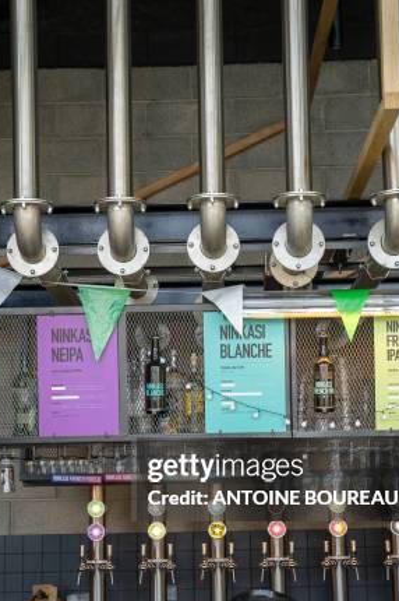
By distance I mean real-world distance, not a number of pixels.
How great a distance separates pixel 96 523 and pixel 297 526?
1.06 meters

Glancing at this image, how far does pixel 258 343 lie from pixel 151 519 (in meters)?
0.99

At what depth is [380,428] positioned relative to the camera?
5.65 m

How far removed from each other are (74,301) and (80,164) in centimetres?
202

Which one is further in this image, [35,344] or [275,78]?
[275,78]

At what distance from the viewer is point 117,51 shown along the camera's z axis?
513 cm

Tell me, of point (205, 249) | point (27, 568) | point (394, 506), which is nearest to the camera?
point (205, 249)

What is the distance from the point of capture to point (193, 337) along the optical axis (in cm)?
567

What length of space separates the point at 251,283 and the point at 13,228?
5.25ft

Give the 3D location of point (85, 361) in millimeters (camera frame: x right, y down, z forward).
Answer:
(-458, 245, 5647)

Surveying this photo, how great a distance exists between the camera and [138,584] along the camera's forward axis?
7393mm

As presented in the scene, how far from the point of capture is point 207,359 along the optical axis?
18.5 ft

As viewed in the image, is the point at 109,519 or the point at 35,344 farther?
the point at 109,519

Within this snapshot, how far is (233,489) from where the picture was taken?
5857 mm

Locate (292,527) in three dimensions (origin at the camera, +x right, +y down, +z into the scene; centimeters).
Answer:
(49, 119, 735)

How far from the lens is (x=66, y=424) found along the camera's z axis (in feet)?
18.4

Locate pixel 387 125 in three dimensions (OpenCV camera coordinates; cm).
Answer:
(60, -56, 453)

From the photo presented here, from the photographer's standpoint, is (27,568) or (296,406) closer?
(296,406)

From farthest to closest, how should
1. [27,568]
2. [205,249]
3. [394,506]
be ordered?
[27,568] → [394,506] → [205,249]

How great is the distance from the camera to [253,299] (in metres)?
5.60

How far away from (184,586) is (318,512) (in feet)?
5.02

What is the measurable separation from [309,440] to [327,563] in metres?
1.47

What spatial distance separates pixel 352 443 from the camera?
5.73m
